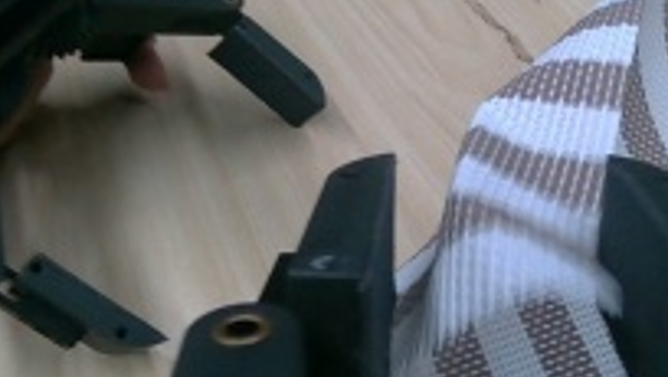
[INFO] depth separation the point at (247, 221) to the point at (181, 116): 3.7 cm
[INFO] depth reading for the point at (283, 86): 25.3 cm
[INFO] nearer to lens (the point at (207, 178) / the point at (57, 18)): The point at (57, 18)
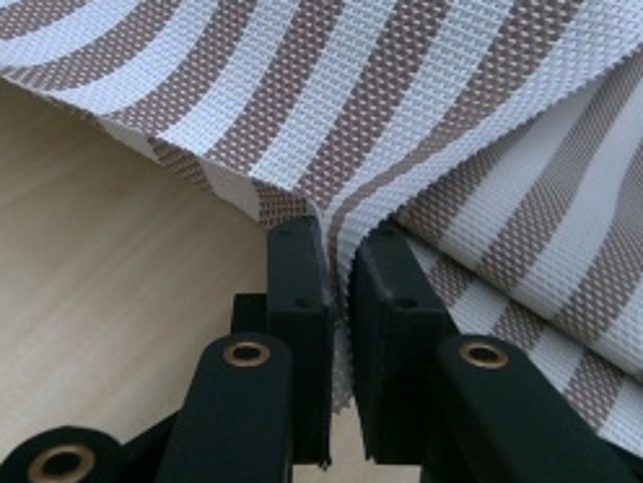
[INFO] depth separation the point at (374, 120) to the point at (545, 141): 2.7 cm
[INFO] depth reading for the mat at (379, 58): 15.5 cm
[INFO] nearer to lens (the point at (172, 479) / the point at (187, 242)): The point at (172, 479)
